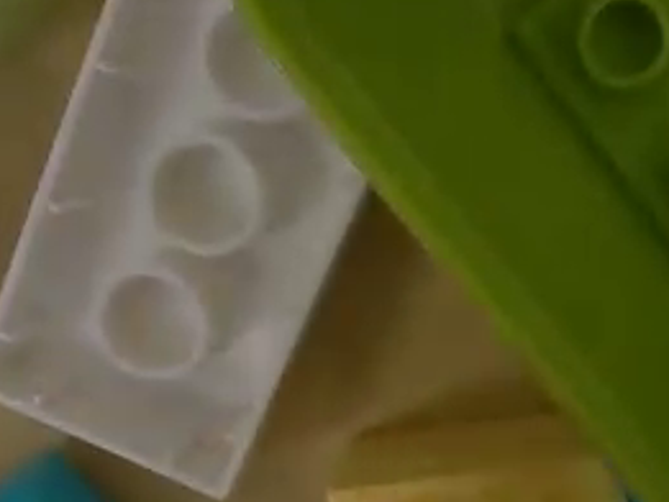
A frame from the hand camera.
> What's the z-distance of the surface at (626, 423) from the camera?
~8.5 centimeters
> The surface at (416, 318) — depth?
~12.9 centimeters
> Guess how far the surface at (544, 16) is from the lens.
~10.6 centimeters
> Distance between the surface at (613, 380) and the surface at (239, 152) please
~5.1 centimeters
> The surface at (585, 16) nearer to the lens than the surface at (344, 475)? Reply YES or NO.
YES
